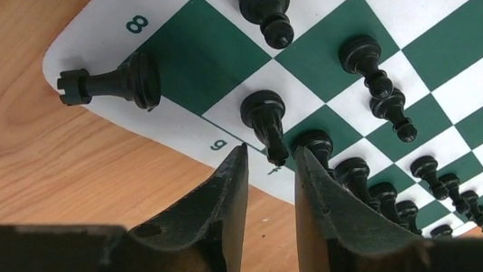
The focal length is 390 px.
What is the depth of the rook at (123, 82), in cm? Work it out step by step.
True size ≈ 2.9 cm
Opposite edges: (57, 82), (160, 82)
Size in the image = 160 - 57 = 103 px
Distance = focal length · true size / size in the image = 390 · 2.9 / 103 = 11.0 cm
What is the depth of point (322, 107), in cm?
16.7
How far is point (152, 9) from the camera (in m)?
0.12
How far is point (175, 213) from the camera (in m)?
0.08
